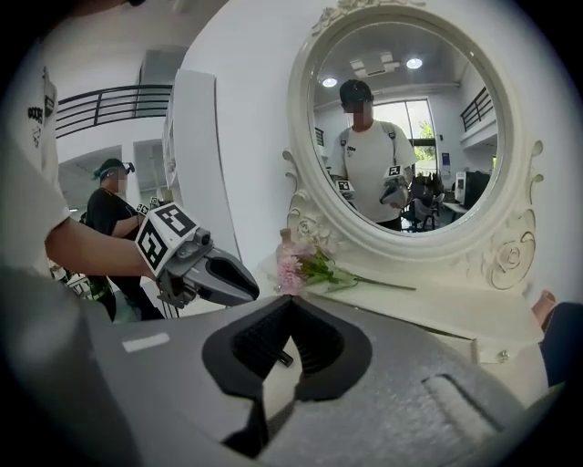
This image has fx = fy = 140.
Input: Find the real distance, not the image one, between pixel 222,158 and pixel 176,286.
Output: I'd say 77.6 centimetres.
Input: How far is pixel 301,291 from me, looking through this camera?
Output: Looks like 33.6 centimetres.
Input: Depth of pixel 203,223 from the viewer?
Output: Its depth is about 70.3 centimetres.
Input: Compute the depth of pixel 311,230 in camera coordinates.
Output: Around 38.1 centimetres.
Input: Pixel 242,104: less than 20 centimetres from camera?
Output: no
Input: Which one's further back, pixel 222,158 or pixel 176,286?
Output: pixel 222,158
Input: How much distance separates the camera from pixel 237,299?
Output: Close to 16.6 centimetres.
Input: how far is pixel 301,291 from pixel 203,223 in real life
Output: About 66.9 centimetres, straight-line.
